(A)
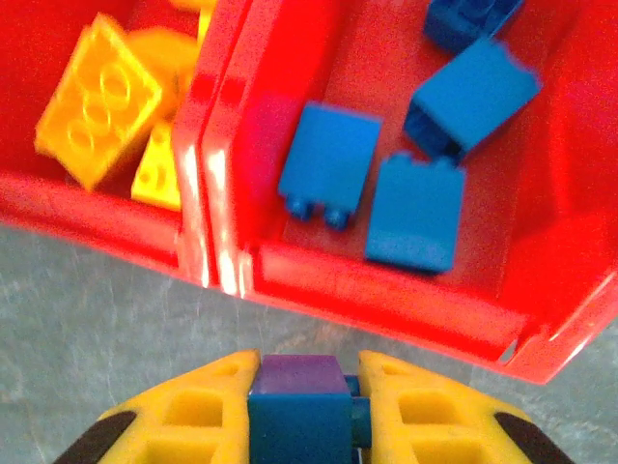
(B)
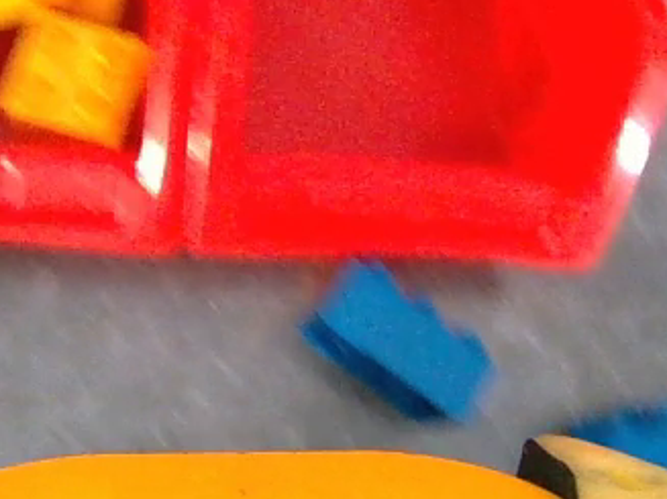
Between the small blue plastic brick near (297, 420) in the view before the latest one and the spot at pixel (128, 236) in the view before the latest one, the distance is 11 centimetres.
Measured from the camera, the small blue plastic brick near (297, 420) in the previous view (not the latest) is 7 centimetres away.
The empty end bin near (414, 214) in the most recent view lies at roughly 22 centimetres from the camera.
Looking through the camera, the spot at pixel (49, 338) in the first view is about 18 centimetres away.
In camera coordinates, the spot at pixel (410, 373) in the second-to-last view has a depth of 8 centimetres.
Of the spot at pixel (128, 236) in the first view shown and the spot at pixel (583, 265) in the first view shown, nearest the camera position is the spot at pixel (583, 265) in the first view shown.
